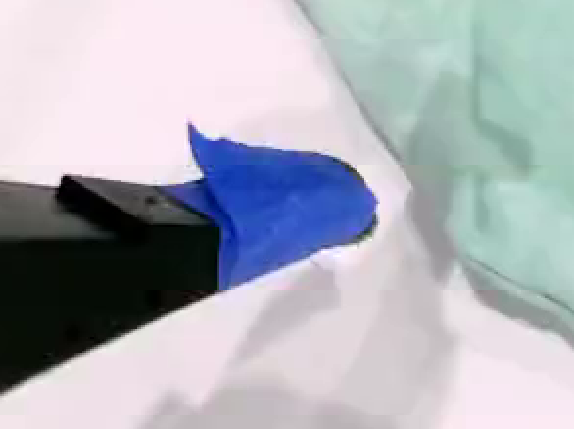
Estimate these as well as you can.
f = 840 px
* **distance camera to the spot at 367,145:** 18.4 centimeters
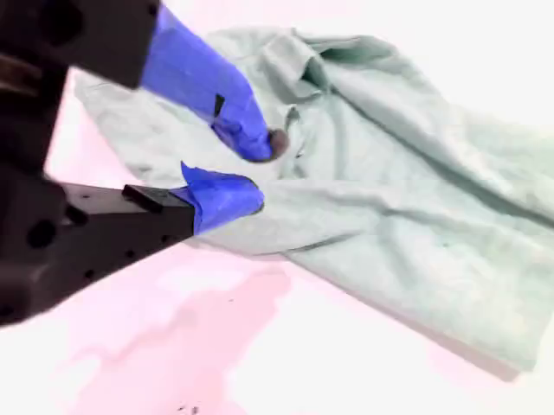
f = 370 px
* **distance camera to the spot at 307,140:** 20.7 centimeters
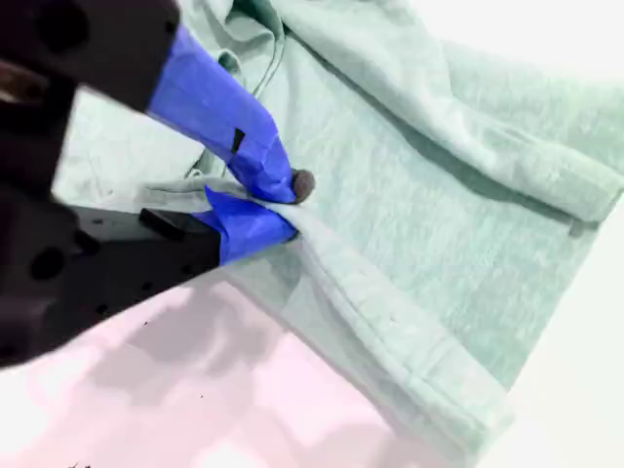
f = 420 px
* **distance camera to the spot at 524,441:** 13.9 centimeters
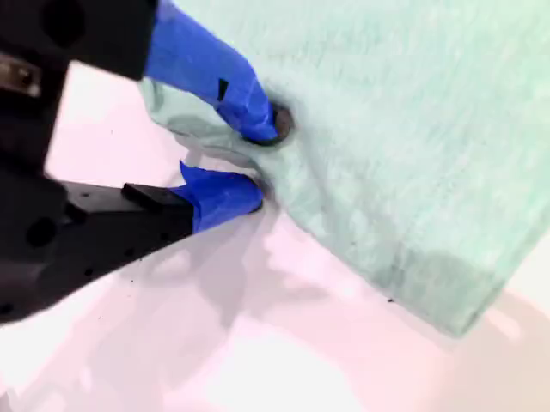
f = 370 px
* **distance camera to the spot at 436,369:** 10.8 centimeters
